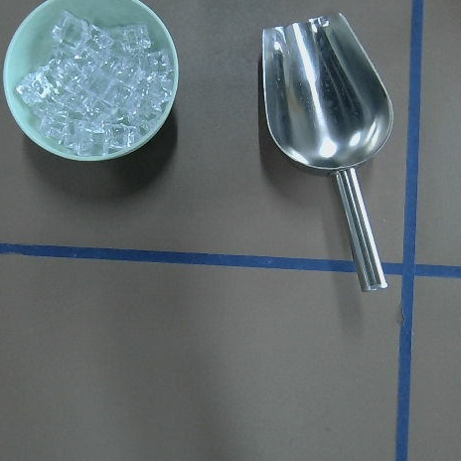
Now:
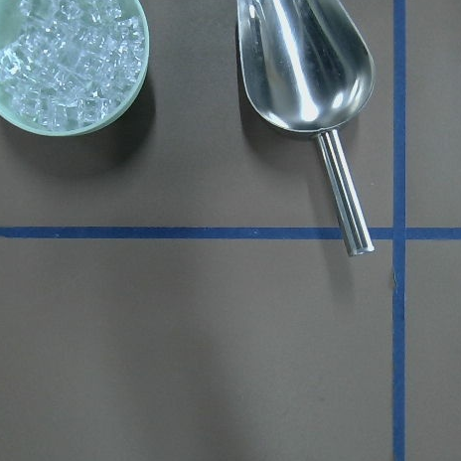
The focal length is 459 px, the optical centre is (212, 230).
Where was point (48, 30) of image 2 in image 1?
[78, 57]
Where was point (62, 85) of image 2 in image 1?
[89, 111]
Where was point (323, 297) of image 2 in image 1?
[332, 328]
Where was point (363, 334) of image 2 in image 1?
[370, 366]
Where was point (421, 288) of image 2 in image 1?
[428, 324]
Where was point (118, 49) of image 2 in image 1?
[146, 79]
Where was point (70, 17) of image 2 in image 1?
[101, 46]
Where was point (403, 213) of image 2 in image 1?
[413, 249]
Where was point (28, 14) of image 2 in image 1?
[60, 40]
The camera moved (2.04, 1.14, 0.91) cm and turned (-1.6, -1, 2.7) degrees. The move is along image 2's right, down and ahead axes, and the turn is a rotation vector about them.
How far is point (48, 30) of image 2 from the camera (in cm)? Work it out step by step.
In image 1: (78, 57)
Lens distortion: small
With the camera's turn undone = (78, 57) rotated by (1.6, 1, -2.7) degrees = (77, 50)
Shift in x = 77 − 48 = 29 px
Pixels from centre = 77 − 212 = -135 px
Depth = (focal length × move right − pixels from centre × move ahead) ÷ shift = (459 × 2.04 − (-135) × 0.91) ÷ 29 = (936.36 − (-122.85)) ÷ 29 = 1059.21 ÷ 29 = 36.5 cm
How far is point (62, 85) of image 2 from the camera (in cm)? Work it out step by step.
In image 1: (89, 111)
Lens distortion: small
With the camera's turn undone = (89, 111) rotated by (1.6, 1, -2.7) degrees = (91, 104)
Shift in x = 91 − 62 = 29 px
Pixels from centre = 91 − 212 = -121 px
Depth = (focal length × move right − pixels from centre × move ahead) ÷ shift = (459 × 2.04 − (-121) × 0.91) ÷ 29 = (936.36 − (-110.11)) ÷ 29 = 1046.47 ÷ 29 = 36.1 cm
